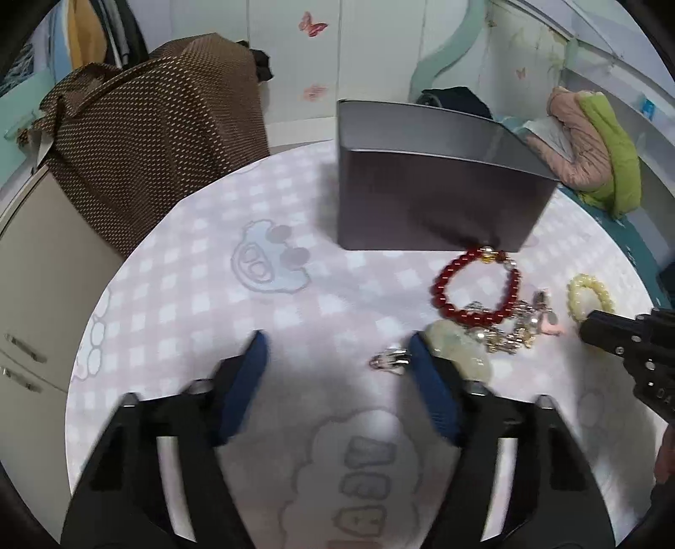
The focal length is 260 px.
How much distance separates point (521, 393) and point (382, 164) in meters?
0.140

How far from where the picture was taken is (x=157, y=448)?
52 mm

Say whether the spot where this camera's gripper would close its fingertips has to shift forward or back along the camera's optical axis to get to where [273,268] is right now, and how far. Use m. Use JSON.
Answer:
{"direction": "forward", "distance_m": 0.022}

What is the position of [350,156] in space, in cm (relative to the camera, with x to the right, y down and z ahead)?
(0.6, -5.3, 11.1)

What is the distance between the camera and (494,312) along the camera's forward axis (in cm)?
12.6

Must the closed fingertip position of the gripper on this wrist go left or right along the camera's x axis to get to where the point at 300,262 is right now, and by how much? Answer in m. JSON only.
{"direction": "left", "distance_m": 0.022}

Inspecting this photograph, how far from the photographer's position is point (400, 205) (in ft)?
0.435

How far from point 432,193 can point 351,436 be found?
0.124 metres

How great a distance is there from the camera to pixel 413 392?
0.108 m

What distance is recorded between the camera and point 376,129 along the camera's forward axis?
7.13 inches

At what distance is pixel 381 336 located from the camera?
4.98 inches

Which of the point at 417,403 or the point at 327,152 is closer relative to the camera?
the point at 417,403

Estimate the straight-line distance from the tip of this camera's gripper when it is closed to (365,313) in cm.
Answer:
2.0

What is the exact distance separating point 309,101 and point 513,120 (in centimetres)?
116.5

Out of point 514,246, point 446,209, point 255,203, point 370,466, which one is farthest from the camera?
point 255,203

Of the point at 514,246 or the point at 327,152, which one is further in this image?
the point at 327,152

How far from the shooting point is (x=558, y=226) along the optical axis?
187mm

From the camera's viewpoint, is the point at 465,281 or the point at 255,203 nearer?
the point at 465,281

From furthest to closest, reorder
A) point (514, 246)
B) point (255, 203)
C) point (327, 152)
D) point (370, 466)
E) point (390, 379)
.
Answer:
point (327, 152) > point (255, 203) > point (514, 246) > point (390, 379) > point (370, 466)

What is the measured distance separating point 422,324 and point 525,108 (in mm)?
1846

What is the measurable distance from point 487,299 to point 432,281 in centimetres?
3.8

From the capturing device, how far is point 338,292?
5.62 inches

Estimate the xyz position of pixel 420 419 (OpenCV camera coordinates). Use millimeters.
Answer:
(38, 67, 100)

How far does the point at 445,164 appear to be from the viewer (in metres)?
0.111

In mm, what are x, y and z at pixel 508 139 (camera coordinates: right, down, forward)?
(140, -108, 158)

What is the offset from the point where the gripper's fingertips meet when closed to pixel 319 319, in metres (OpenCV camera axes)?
(-0.009, -0.010, 0.002)

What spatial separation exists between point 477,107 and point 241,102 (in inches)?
39.75
